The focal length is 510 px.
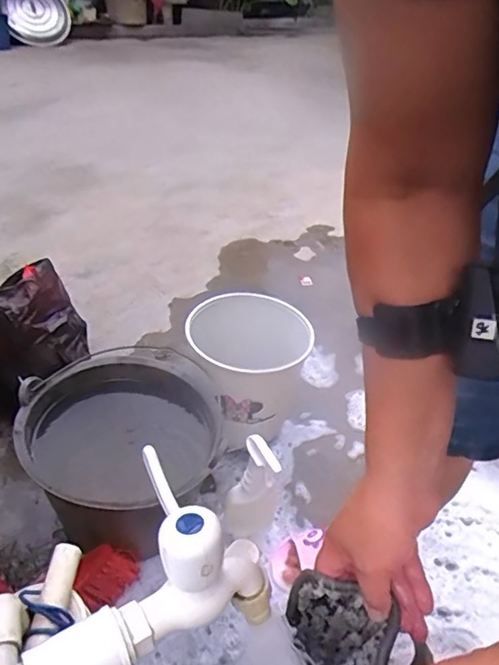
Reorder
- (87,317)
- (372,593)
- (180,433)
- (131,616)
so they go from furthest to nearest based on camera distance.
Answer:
1. (87,317)
2. (180,433)
3. (372,593)
4. (131,616)

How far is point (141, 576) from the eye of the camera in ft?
2.717

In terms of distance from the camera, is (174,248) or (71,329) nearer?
(71,329)

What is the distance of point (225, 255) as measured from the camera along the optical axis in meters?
1.672

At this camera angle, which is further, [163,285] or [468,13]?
[163,285]

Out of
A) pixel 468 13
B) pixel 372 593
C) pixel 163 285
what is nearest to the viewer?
pixel 468 13

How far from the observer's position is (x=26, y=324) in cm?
94.7

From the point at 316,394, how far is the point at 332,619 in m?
0.825

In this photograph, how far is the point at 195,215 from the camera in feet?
6.031

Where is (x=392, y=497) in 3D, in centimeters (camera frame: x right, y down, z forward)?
(9.8, 11.3, 34.9)

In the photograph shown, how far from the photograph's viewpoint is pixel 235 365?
92.8 centimetres

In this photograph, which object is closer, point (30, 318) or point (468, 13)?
point (468, 13)

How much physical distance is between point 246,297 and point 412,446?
720 millimetres

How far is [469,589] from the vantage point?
87.4 centimetres

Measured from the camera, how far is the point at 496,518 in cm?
100.0

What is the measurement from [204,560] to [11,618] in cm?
37.2

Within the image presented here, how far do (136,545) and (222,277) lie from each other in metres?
0.922

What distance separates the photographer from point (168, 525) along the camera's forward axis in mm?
253

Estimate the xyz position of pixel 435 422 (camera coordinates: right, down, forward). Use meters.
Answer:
(0.129, 0.062, 0.354)

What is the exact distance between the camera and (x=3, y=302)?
0.942 meters

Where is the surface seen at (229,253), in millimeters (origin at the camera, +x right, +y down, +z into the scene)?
(-66, -263, 1690)

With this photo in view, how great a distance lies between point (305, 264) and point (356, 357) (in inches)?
17.65

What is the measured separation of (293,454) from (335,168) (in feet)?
4.725
